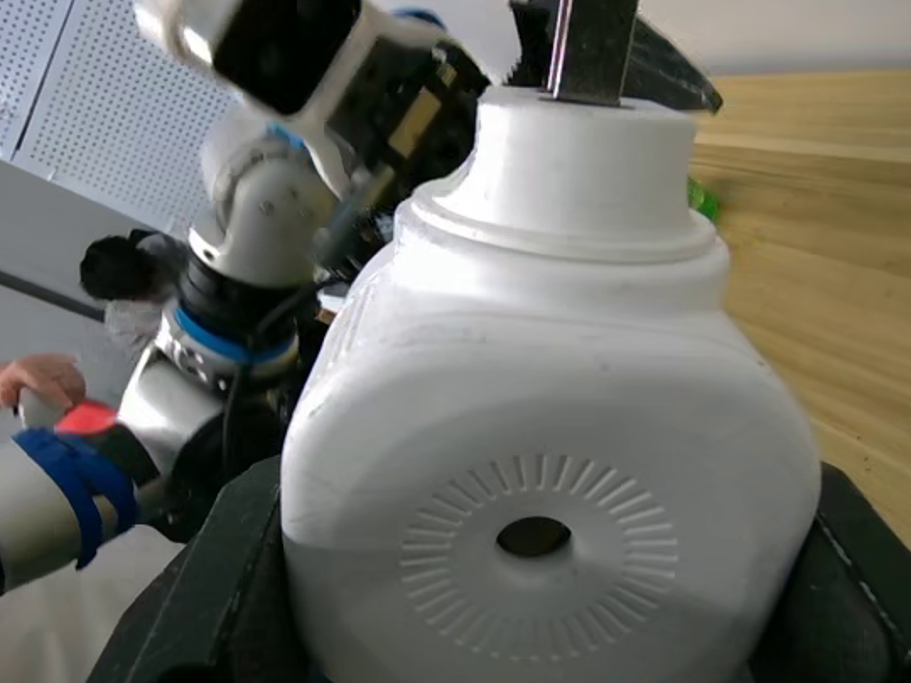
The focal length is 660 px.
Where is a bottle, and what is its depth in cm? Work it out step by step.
Location: (550, 473)
Edge pixels: (306, 391), (811, 433)
Span in the image = sqrt((811 - 306)^2 + (433 - 391)^2) = 507 px
Actual span: about 5.1 cm
Depth = focal length * actual span / span in the image = 660 * 5.1 / 507 = 6.6 cm
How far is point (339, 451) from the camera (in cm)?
6.5
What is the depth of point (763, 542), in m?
0.069
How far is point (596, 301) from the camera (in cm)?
6.3
